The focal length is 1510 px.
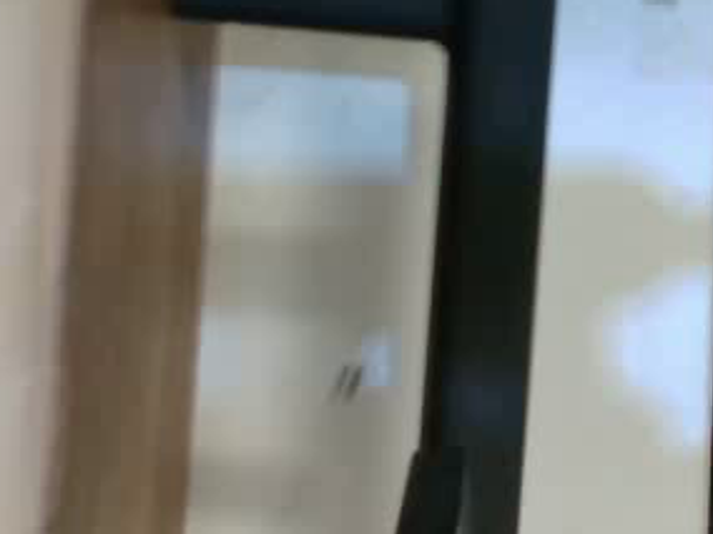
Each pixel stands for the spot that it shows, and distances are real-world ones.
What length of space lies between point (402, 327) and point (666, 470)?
58 mm

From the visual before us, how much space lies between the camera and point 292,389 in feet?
0.958

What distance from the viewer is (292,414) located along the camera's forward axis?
0.959ft

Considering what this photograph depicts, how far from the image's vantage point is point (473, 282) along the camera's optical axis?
8.74 inches

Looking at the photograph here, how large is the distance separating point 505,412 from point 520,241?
1.01 inches

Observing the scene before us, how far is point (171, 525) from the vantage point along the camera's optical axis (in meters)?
0.278

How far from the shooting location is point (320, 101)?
0.292 m

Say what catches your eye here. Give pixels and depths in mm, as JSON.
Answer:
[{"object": "handle", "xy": [495, 179], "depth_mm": 222}]

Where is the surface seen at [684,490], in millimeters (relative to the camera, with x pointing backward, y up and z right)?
(-290, -43, 63)

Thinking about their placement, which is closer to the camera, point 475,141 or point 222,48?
point 475,141

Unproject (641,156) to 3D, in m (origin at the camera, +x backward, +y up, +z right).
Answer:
(-0.288, 0.021, 0.055)

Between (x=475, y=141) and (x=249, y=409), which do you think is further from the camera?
(x=249, y=409)

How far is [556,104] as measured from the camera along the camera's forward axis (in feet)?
0.947

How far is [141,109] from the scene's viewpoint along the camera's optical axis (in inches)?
8.63

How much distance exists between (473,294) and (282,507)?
8.7cm

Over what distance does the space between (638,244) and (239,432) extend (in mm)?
84

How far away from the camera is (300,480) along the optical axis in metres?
0.292

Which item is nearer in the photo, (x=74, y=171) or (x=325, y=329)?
(x=74, y=171)
